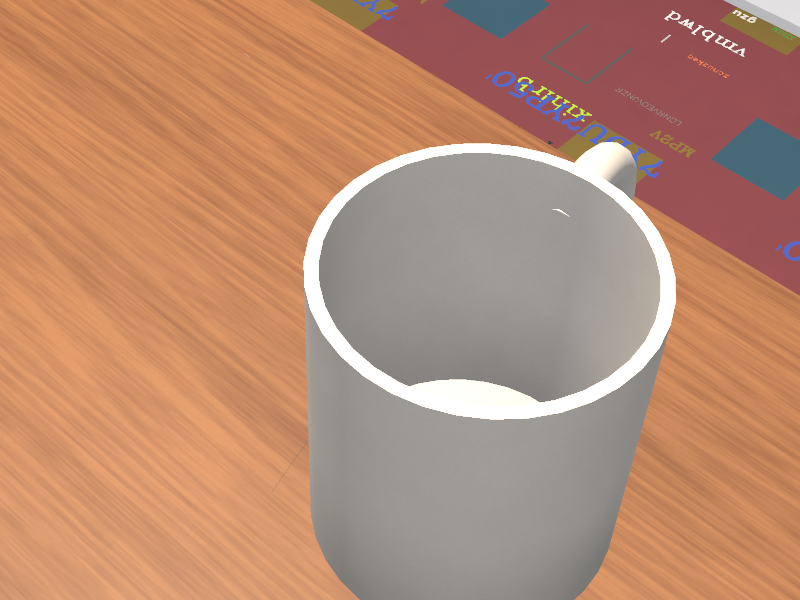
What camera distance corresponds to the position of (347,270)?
30.1 cm

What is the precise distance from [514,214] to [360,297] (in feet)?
0.130

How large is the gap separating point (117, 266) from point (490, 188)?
0.127 meters

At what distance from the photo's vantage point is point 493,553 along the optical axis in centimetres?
28.5

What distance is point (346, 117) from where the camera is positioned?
42.7 cm

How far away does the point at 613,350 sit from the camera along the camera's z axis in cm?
31.2

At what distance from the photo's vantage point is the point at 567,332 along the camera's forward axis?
327 millimetres

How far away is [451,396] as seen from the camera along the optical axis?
352 mm

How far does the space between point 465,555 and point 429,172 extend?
8.1 centimetres

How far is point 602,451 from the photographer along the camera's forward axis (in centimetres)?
27.1

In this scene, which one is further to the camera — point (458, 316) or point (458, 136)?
point (458, 136)

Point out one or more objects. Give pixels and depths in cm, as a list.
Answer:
- mug (486, 326): 33.9 cm

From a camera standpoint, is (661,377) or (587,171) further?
(661,377)

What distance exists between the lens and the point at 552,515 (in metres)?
0.279

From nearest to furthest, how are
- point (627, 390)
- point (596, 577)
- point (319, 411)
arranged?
1. point (627, 390)
2. point (319, 411)
3. point (596, 577)

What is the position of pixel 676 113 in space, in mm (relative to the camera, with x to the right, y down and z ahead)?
(282, -190, 1410)

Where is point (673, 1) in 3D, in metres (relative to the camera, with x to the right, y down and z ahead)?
(0.303, -0.331, 1.535)

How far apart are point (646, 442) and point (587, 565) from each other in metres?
0.050
